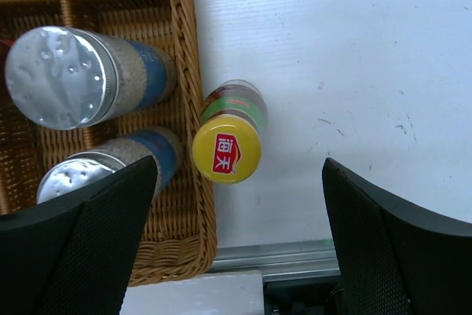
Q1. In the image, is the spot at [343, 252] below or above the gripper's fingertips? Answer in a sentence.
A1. In the image, the spot at [343, 252] is below the gripper's fingertips.

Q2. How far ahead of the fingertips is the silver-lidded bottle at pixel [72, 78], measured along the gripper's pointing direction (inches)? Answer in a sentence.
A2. Ignoring sideways offset, the silver-lidded bottle at pixel [72, 78] is ahead of the fingertips along the gripper's pointing direction by 1.7 inches.

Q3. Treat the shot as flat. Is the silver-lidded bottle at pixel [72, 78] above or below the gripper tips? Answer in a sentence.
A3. The silver-lidded bottle at pixel [72, 78] appears above the gripper tips in the shot.

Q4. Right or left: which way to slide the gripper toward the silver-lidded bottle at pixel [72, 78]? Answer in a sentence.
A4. Horizontally, the silver-lidded bottle at pixel [72, 78] is offset from the gripper to the left.

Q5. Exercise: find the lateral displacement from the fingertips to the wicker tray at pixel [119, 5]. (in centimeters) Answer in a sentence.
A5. The left/right displacement of the wicker tray at pixel [119, 5] relative to the tool tip is 11.8 centimeters to the left.

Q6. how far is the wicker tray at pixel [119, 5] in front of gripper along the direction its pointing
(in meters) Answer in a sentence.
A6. In the pointing direction, the distance still to close between the jaws and the wicker tray at pixel [119, 5] is 0.188 meters.

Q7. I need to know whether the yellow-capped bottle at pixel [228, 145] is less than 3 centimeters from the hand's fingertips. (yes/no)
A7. Yes

